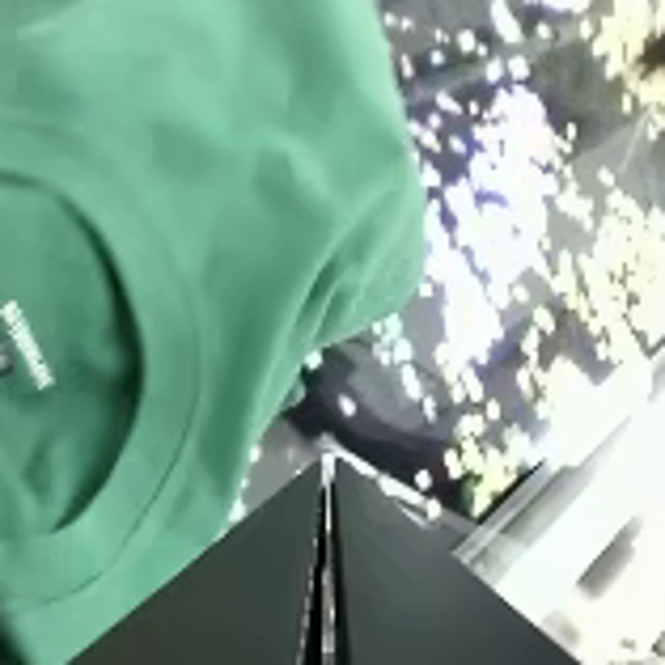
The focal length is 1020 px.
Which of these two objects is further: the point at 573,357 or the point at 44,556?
the point at 573,357

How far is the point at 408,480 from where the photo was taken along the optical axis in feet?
1.712

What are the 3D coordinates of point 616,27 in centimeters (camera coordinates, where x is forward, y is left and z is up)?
(63.8, -17.7, 19.1)

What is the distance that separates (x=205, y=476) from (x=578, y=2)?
0.374 metres

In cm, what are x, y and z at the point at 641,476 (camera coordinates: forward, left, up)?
(67.5, -20.5, -9.6)

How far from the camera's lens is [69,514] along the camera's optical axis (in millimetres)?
377

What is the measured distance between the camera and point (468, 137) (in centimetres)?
54.5

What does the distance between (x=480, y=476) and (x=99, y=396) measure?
25.3 centimetres

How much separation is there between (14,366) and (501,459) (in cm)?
30.3

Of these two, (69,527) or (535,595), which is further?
(535,595)

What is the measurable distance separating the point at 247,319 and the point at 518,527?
0.248 meters

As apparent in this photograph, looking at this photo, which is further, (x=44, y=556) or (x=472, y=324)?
(x=472, y=324)

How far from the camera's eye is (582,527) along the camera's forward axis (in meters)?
0.627

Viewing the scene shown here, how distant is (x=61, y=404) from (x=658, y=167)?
0.463 meters

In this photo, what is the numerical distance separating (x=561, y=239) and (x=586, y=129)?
0.236ft

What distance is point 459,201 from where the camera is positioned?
541 mm

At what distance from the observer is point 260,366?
41.9 cm

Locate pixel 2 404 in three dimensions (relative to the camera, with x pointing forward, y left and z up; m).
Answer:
(0.358, 0.117, -0.025)

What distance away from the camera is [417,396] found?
0.523 metres

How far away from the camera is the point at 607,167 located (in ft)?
2.106

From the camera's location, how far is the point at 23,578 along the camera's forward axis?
1.188 ft
